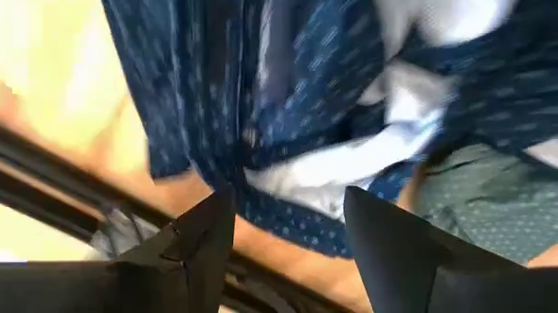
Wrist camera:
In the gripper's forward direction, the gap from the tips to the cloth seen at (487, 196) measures 111 millimetres.
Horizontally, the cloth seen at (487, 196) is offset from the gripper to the right.
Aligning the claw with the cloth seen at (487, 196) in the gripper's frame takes 167 millimetres to the right and 61 millimetres down.
